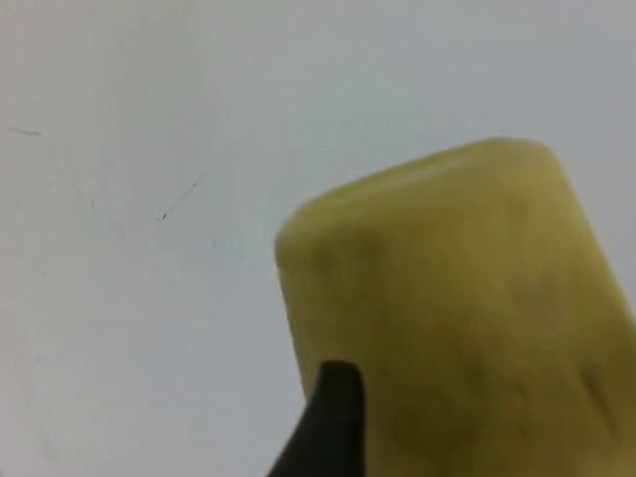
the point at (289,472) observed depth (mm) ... 83
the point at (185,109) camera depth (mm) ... 659
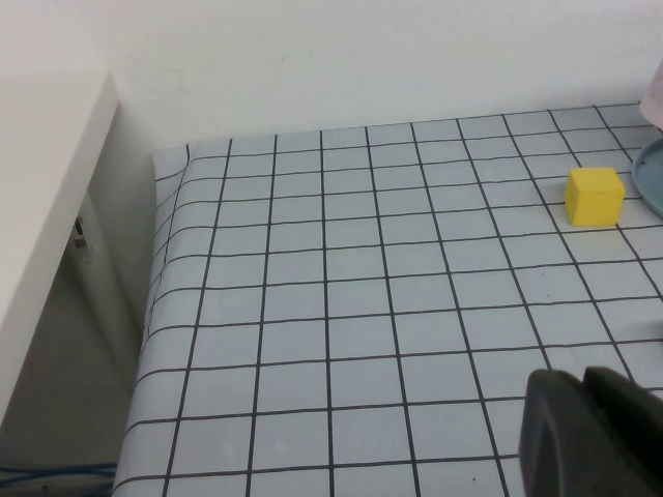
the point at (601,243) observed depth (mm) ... 585
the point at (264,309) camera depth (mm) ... 540
